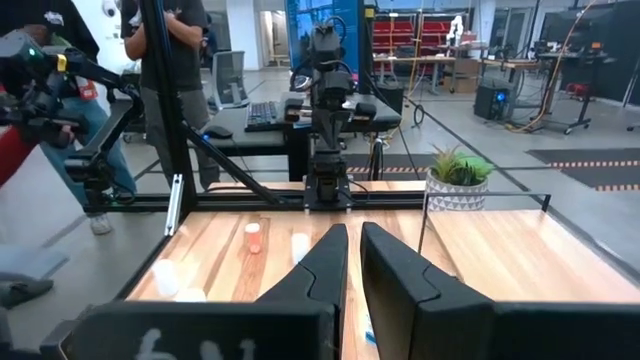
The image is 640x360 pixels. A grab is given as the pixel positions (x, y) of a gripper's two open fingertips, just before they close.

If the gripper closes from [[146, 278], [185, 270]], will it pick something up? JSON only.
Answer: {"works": true}

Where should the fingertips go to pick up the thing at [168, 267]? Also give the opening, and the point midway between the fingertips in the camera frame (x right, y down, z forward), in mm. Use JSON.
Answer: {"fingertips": [[150, 285], [181, 275]], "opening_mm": 53, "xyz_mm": [-291, 180, 595]}

